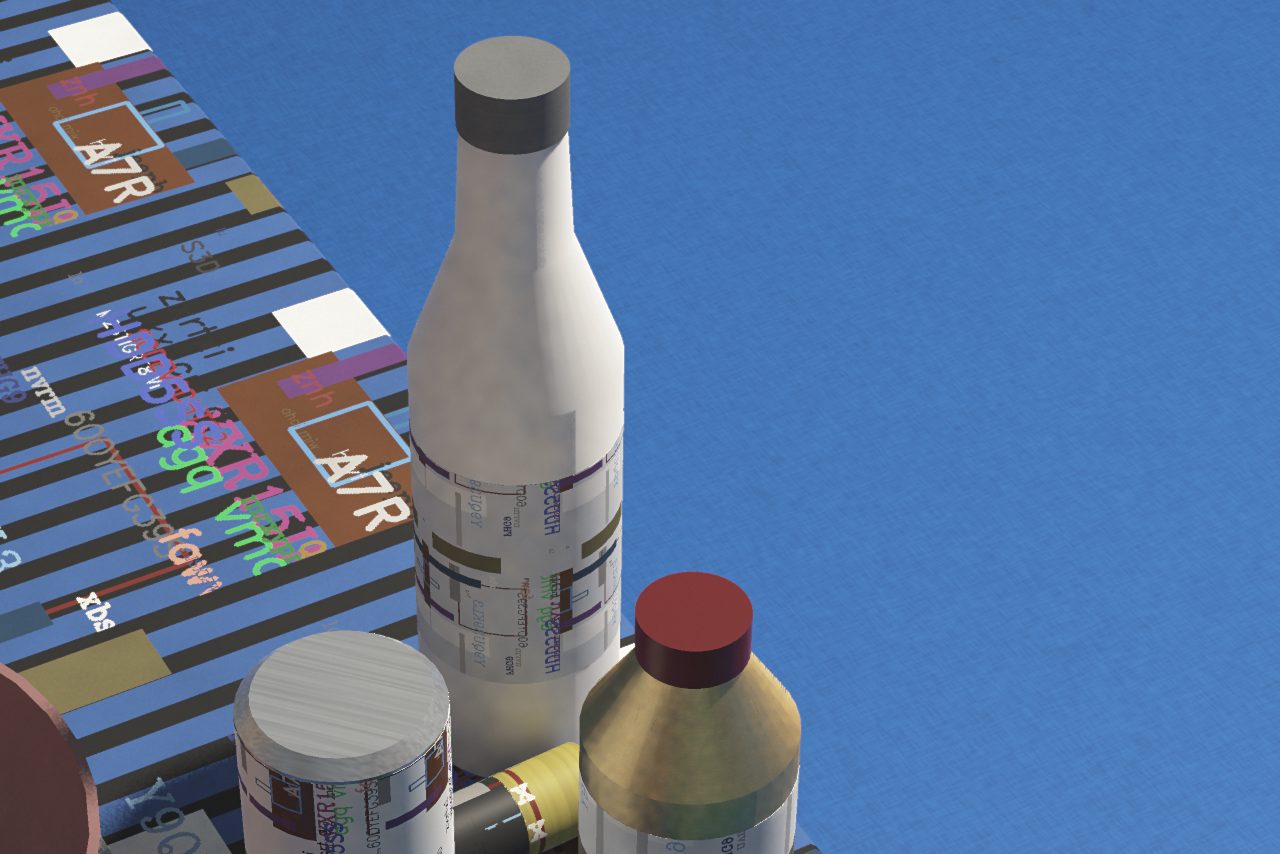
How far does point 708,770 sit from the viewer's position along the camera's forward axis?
0.821m

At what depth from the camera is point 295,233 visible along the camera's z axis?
45.90 inches

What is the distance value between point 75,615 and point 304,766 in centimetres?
25.4

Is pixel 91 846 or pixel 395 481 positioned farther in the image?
pixel 395 481

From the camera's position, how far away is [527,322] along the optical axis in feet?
2.815

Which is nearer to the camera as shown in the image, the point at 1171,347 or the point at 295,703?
the point at 295,703

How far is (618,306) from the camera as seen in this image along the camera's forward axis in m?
2.368

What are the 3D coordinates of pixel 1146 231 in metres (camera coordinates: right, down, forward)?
(0.385, -0.149, 2.451)

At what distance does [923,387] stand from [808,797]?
418 mm

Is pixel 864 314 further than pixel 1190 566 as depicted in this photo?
Yes

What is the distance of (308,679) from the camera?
79.4 centimetres

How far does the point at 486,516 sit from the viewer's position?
2.919 feet

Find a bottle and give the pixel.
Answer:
[689, 733]

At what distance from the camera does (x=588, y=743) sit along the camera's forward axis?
0.836 metres

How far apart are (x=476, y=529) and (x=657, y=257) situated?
60.26 inches

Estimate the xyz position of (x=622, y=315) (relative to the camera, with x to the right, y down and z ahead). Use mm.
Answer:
(-13, -82, 2360)

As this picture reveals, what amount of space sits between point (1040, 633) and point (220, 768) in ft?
3.966

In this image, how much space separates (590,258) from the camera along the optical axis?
241.4 centimetres
